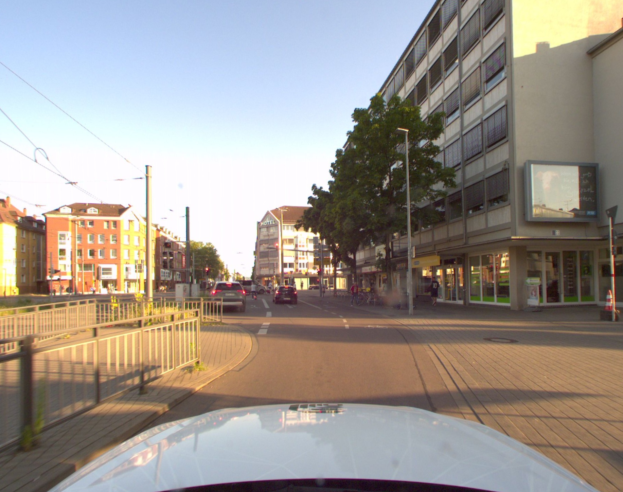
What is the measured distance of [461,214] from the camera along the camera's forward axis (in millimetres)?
21523

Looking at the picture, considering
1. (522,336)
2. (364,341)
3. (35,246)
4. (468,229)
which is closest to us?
(364,341)

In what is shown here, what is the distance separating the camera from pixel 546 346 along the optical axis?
7292 millimetres

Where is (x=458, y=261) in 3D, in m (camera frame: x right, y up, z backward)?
(9.04, -1.02, -20.26)

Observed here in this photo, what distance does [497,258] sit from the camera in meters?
19.4

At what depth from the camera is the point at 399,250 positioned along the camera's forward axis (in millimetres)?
28137

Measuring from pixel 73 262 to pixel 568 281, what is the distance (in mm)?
83507

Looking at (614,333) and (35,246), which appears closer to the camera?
(614,333)

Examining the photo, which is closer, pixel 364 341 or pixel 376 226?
pixel 364 341

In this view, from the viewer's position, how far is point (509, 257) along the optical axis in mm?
15880

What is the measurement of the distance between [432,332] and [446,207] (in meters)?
14.1

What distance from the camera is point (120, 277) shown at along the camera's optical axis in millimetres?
72418

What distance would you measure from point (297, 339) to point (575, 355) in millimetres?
5983

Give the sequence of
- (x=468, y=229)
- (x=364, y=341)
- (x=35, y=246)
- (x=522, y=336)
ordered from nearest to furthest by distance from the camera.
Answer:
1. (x=364, y=341)
2. (x=522, y=336)
3. (x=468, y=229)
4. (x=35, y=246)

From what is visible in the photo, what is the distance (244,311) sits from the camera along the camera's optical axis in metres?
17.8

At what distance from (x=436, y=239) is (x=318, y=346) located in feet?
57.5

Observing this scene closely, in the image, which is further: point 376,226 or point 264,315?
point 376,226

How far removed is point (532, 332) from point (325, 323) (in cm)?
631

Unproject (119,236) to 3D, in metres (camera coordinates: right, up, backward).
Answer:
(-42.31, 1.87, -73.47)

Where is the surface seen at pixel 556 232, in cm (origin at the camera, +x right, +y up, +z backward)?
(1178, 59, -1590)

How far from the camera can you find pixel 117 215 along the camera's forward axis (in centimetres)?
7400

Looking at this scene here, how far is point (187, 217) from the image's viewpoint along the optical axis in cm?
2173

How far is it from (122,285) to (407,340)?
7849 centimetres
